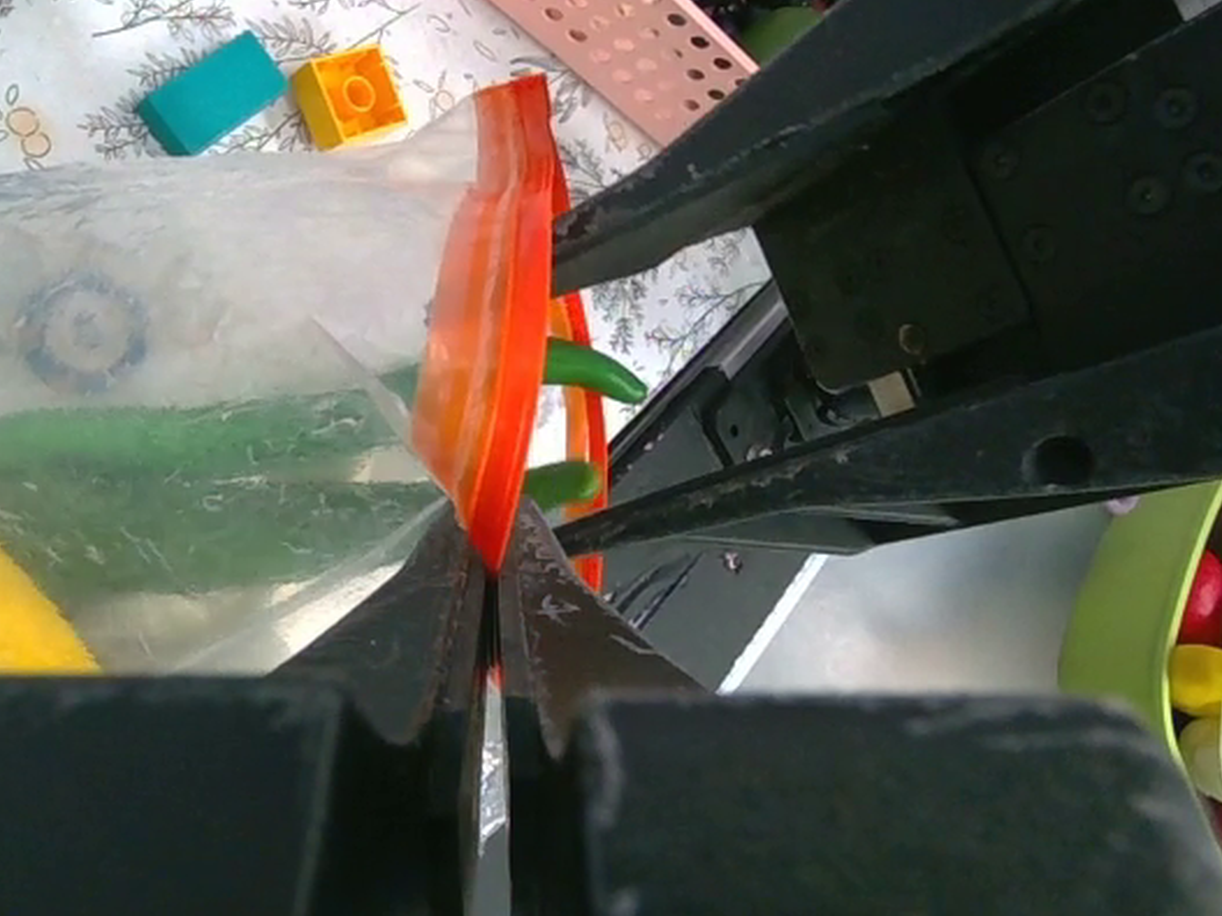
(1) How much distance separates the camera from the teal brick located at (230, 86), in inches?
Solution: ~13.8 in
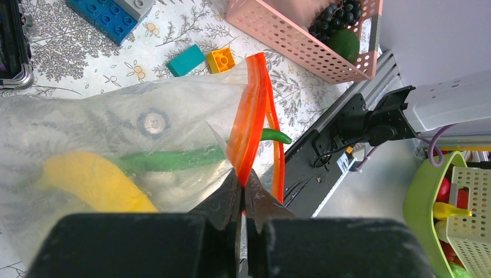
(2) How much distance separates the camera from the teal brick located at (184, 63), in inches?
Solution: ~13.1 in
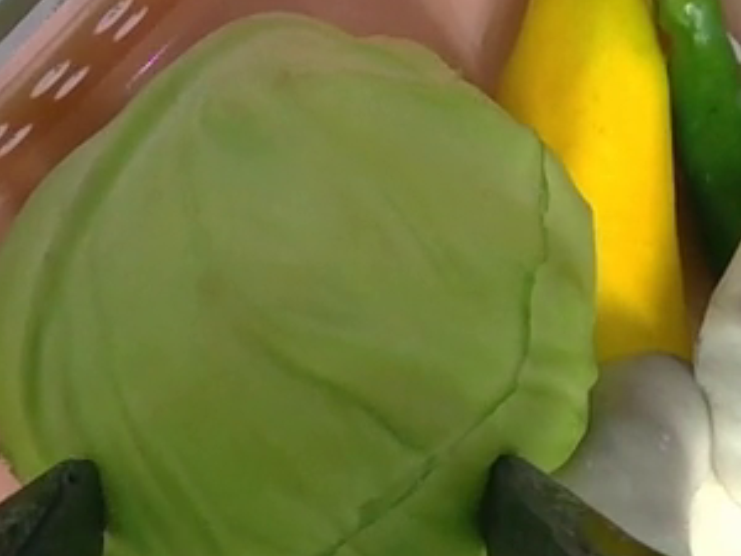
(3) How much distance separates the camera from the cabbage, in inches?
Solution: ~5.0 in
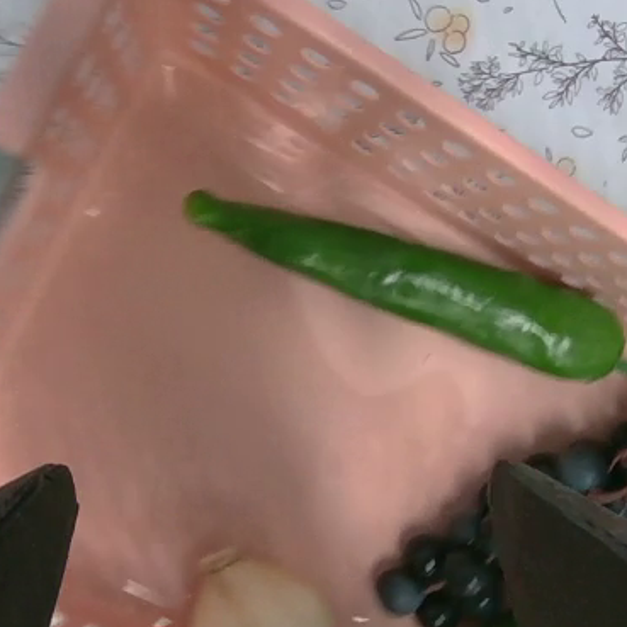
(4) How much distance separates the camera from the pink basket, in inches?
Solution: ~10.8 in
